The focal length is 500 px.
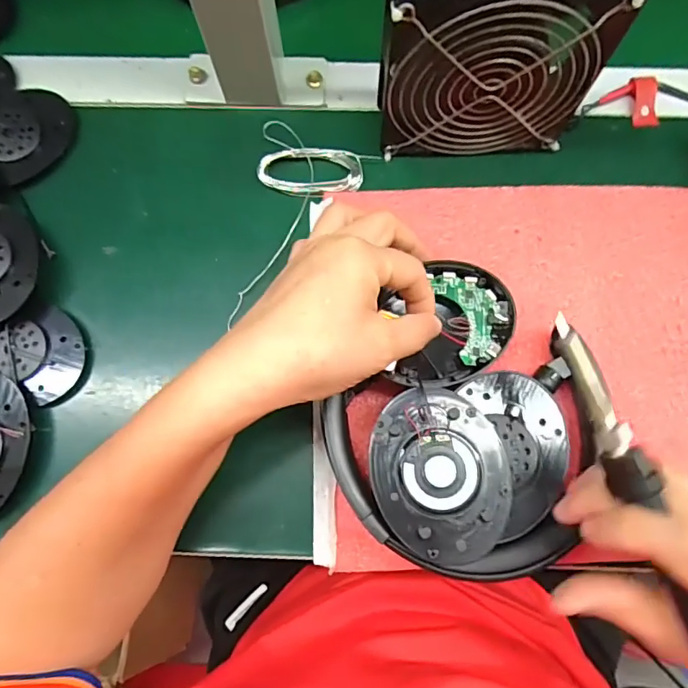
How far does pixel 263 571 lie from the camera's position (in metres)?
0.496

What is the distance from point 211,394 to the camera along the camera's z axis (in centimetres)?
21.5

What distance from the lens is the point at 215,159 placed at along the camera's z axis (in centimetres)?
34.1

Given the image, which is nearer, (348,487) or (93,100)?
(348,487)

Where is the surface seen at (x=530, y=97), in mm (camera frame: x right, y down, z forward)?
(110, -145, 292)

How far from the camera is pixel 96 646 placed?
25.1 cm

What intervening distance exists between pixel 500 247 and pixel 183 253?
0.208 metres

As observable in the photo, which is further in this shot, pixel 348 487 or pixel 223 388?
pixel 348 487

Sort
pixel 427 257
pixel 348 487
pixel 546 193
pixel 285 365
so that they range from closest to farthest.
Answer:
pixel 285 365 < pixel 348 487 < pixel 427 257 < pixel 546 193

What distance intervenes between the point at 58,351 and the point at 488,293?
0.266 meters

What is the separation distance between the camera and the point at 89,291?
0.323 metres

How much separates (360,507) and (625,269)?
0.224m

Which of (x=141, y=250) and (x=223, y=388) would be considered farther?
(x=141, y=250)

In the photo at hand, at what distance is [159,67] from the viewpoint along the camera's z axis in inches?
14.14

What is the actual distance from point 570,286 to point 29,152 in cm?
37.2

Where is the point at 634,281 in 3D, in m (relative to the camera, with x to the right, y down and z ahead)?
(0.184, -0.040, 0.315)

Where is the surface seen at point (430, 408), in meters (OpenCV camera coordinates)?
(0.046, 0.034, 0.264)

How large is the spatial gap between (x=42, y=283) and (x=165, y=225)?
0.279 ft

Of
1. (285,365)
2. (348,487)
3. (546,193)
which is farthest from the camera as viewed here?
(546,193)

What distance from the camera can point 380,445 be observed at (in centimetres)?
26.1

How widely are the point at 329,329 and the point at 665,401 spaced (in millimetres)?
219

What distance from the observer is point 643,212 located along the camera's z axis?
326mm

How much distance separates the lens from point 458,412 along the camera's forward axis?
0.865 ft
